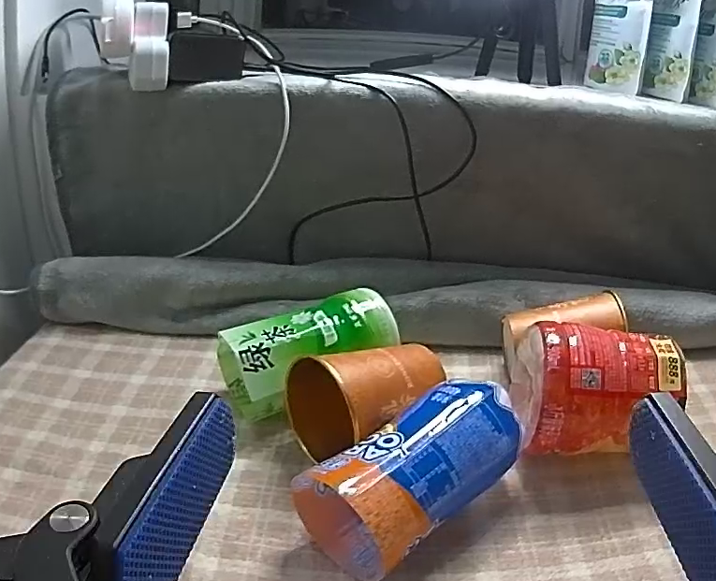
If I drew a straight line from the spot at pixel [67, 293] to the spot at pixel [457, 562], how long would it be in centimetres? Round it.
37 centimetres.
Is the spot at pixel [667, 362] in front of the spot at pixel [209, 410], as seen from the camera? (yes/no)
No.
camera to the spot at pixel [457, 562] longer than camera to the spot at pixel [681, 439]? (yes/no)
Yes.
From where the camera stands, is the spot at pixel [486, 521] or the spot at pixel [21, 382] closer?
The spot at pixel [486, 521].
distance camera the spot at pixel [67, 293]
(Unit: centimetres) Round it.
45 centimetres.
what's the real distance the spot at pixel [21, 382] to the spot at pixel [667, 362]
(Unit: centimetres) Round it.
46 centimetres.
